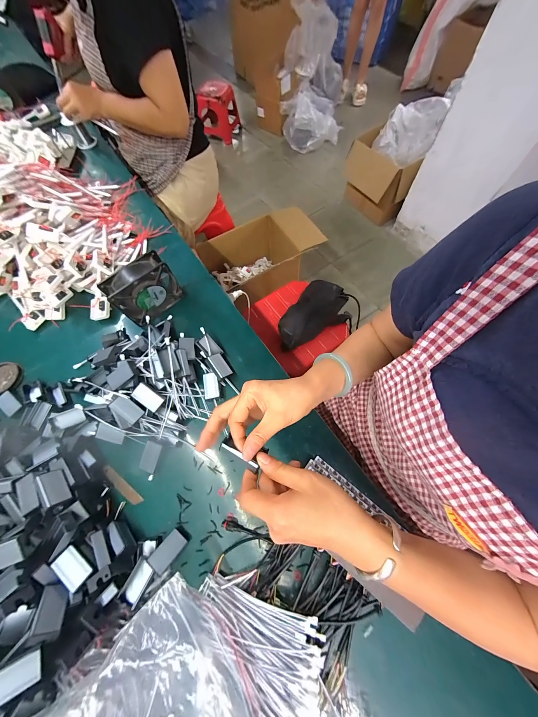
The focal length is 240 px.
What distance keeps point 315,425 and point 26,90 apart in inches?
65.37

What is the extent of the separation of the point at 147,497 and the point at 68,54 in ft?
3.955

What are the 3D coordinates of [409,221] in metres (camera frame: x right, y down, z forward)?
(0.825, -0.804, 1.405)

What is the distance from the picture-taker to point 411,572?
220 mm

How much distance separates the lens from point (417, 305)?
0.916 feet

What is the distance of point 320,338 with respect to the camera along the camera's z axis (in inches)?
29.13

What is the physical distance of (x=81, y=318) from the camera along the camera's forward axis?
53.3cm

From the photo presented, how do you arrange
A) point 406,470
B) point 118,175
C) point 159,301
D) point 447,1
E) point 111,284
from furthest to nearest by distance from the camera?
point 447,1 → point 118,175 → point 159,301 → point 111,284 → point 406,470

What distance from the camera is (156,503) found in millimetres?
401

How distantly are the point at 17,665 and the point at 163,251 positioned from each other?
689 mm

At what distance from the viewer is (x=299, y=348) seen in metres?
0.732

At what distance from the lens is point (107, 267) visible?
521 millimetres

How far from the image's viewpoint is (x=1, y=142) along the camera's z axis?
710 mm

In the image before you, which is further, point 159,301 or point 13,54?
point 13,54

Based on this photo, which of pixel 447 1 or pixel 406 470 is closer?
pixel 406 470

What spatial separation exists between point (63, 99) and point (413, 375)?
1.109 m

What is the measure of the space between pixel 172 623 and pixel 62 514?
0.212m

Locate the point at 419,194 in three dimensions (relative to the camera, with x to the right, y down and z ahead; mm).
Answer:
(808, -881, 1284)

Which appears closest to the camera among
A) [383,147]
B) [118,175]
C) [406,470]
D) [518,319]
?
[518,319]

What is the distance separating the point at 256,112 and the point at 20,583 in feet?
9.689

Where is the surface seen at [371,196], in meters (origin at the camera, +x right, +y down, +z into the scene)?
(0.634, -1.007, 1.488)

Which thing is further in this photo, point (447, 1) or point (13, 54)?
point (447, 1)

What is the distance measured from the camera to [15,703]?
0.834ft
